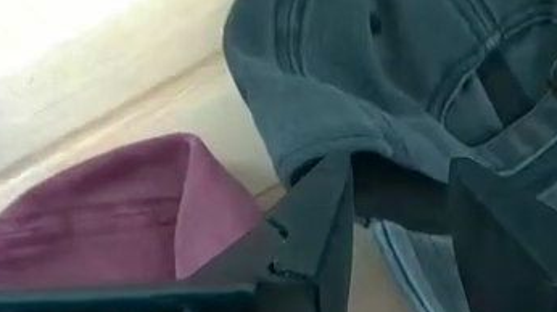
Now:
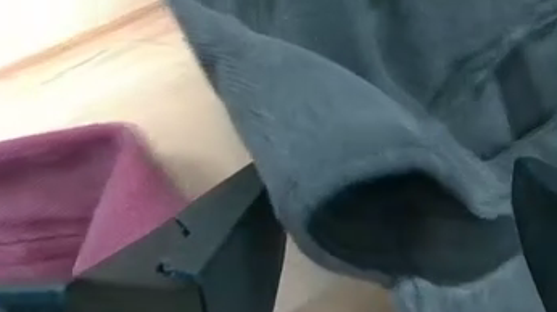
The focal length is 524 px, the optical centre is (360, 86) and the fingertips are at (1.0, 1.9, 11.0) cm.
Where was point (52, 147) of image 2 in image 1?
[151, 149]
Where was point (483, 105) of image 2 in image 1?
[472, 99]
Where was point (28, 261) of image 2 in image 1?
[148, 226]
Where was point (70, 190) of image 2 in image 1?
[166, 178]
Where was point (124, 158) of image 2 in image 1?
[194, 158]
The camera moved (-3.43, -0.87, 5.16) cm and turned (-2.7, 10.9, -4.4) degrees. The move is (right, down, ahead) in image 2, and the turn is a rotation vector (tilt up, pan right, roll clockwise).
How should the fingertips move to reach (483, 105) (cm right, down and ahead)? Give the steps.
Match in image 1: (472, 99)
Lens distortion: small
Corrected for the turn = (472, 99) rotated by (2.7, -10.9, 4.4) degrees = (370, 79)
Shift in x = 370 - 483 = -113 px
Pixels from centre = 370 - 360 = 10 px
Depth = (focal length * move right - pixels from centre * move ahead) / shift = (524 * (-3.43) - 10 * 5.16) / (-113) = (-1797.32 - 51.6) / (-113) = -1848.92 / (-113) = 16.4 cm
Right of the camera = (x - centre x) * depth / focal length = (483 - 360) * 16.4 / 524 = 3.8 cm
Down from the camera = (y - centre y) * depth / focal length = (105 - 86) * 16.4 / 524 = 0.6 cm
Offset = (right, down, depth) - fingertips = (3.8, 0.6, 16.4) - (1.0, 1.9, 11.0) = (2.8, -1.3, 5.4) cm
Between the fingers? no
